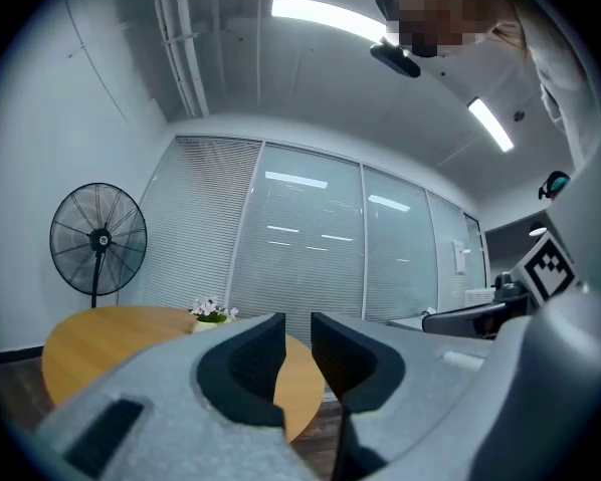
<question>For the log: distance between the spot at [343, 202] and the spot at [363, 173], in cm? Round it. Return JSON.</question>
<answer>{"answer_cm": 51}</answer>
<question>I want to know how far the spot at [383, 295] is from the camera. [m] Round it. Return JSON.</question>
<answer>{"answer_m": 1.27}</answer>
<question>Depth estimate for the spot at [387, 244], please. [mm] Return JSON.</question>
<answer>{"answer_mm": 1405}</answer>
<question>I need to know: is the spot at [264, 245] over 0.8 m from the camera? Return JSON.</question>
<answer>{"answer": true}</answer>
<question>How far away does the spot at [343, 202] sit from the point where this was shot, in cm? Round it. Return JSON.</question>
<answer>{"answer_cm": 142}</answer>
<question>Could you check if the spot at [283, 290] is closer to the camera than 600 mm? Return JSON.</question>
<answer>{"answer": false}</answer>
